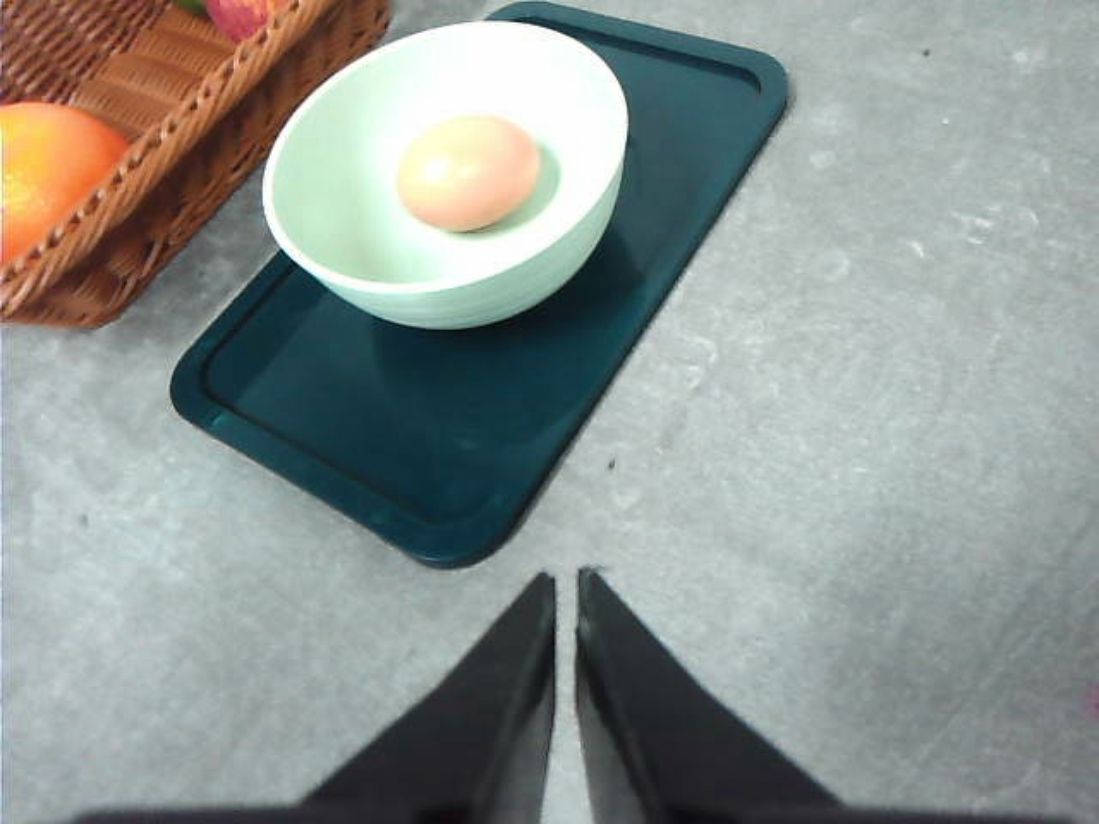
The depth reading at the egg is 29.6cm.
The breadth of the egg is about 5.5cm.
